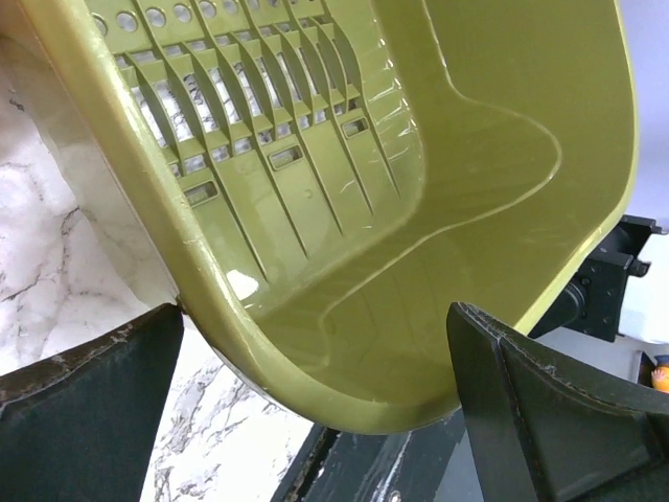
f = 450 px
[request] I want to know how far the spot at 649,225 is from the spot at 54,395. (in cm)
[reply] Around 35.3 centimetres, point to point.
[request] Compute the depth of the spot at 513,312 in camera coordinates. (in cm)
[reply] 17.5 centimetres from the camera.
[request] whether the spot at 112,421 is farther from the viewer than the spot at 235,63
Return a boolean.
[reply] false
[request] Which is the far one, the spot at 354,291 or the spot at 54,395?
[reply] That would be the spot at 354,291.
